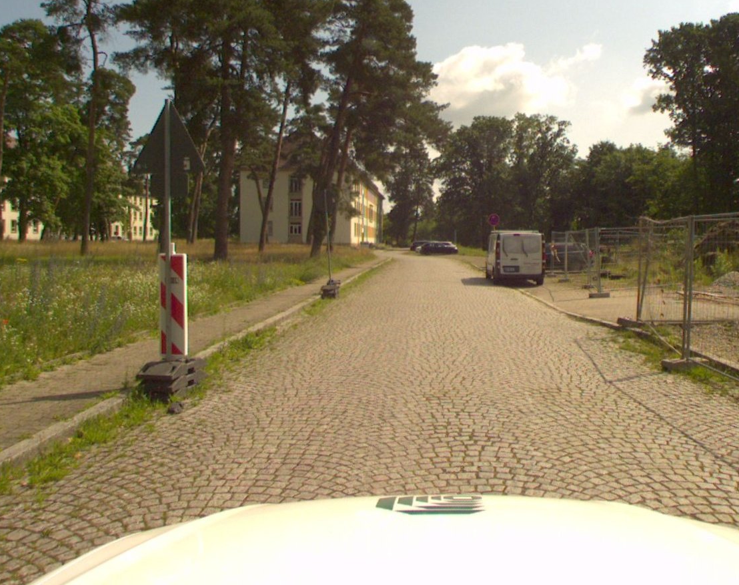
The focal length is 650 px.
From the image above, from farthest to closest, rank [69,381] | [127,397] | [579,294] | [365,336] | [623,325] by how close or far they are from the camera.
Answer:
[579,294], [623,325], [365,336], [69,381], [127,397]

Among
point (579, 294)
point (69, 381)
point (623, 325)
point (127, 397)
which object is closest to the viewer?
point (127, 397)

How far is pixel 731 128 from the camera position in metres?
64.2

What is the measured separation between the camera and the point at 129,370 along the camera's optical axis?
7562 millimetres

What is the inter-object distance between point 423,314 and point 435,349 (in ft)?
14.0

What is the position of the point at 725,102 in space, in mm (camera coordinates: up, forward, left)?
(20613, 67153, -39376)

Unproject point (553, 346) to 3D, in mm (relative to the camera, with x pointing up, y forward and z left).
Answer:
(-789, 9478, -2748)

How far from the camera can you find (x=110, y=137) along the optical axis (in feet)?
247

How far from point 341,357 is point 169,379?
8.19 feet

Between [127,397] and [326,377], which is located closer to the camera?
[127,397]

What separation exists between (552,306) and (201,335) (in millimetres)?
9348

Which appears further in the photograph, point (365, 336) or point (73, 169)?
point (73, 169)

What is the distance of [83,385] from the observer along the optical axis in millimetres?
6805

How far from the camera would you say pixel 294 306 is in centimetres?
1480

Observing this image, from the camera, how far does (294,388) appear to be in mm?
6946

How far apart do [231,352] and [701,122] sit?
7612 cm

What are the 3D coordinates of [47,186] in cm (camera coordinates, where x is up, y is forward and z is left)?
(1000, 6311, 3010)

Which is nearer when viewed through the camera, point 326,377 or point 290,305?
point 326,377

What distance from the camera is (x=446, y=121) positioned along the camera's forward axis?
46119 millimetres

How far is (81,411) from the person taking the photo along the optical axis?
19.3 feet

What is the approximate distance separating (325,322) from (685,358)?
6689mm

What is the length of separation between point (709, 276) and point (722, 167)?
5481 cm

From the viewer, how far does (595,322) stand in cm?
1270
